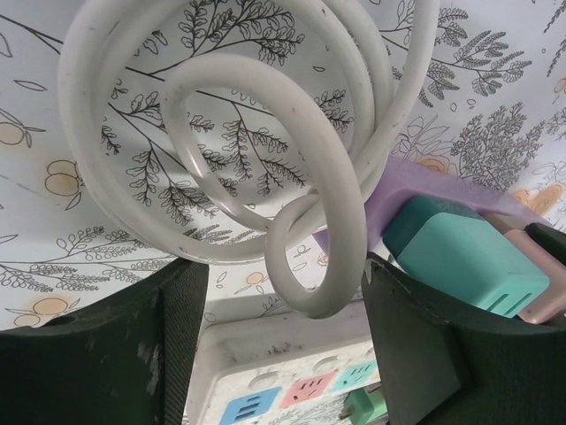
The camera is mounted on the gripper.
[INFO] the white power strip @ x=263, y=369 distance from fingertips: 7.2 cm
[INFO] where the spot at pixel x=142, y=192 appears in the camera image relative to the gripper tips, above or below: above
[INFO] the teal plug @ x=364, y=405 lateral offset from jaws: right by 8.8 cm
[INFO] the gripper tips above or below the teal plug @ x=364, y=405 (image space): above
